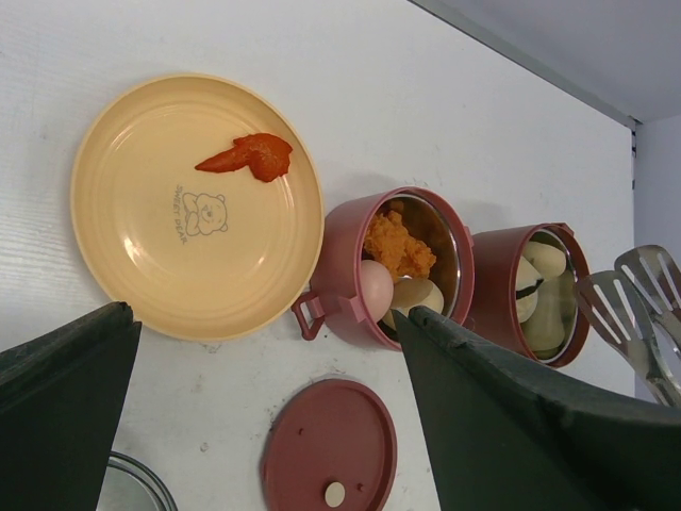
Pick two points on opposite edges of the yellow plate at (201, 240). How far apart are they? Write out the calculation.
Actual size ~ 19.6 cm
Edges: (92, 125), (302, 288)
Size in the image = sqrt((302 - 92)**2 + (288 - 125)**2) = 266 px
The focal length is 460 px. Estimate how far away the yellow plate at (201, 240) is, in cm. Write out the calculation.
Distance from the camera = focal length * actual size / size in the image = 460 * 19.6 / 266 = 33.9 cm
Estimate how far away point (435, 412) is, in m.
0.119
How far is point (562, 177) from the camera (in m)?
0.655
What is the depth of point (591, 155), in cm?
70.3
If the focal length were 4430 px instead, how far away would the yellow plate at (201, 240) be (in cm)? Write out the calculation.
Distance from the camera = focal length * actual size / size in the image = 4430 * 19.6 / 266 = 326.4 cm
